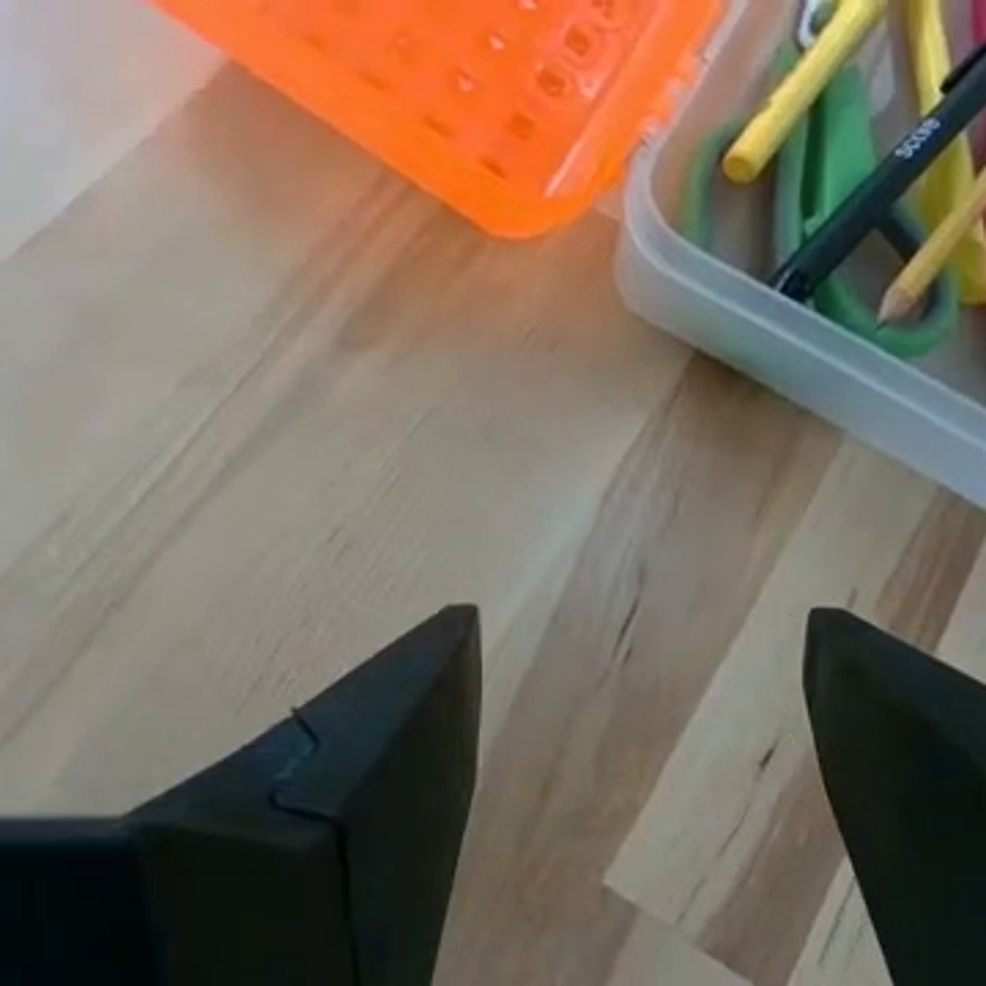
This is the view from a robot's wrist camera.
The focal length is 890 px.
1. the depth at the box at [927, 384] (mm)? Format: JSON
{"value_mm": 185}
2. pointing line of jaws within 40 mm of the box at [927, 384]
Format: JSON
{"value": false}
